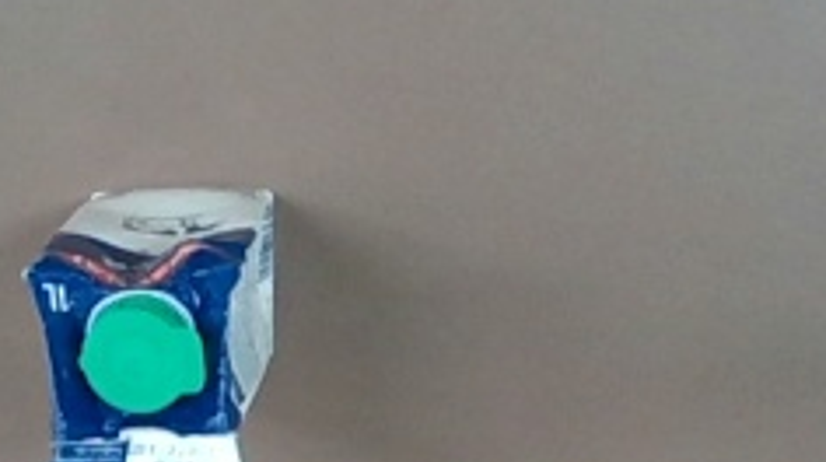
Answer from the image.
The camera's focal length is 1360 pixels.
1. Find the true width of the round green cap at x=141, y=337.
Around 0.035 meters, I'd say.
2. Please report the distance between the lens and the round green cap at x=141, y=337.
Roughly 0.370 meters.
